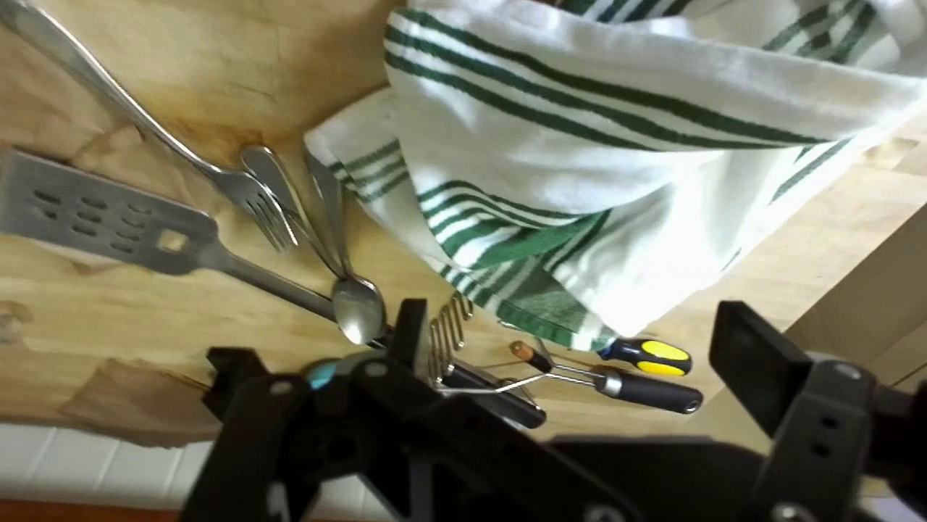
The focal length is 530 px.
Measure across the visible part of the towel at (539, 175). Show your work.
Actual size ≈ 30.7 cm
Opposite edges: (336, 175), (838, 175)
Size in the image = 838 − 336 = 502 px
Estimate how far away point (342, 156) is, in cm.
32.6
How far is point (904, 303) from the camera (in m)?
0.746
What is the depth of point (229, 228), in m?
0.390
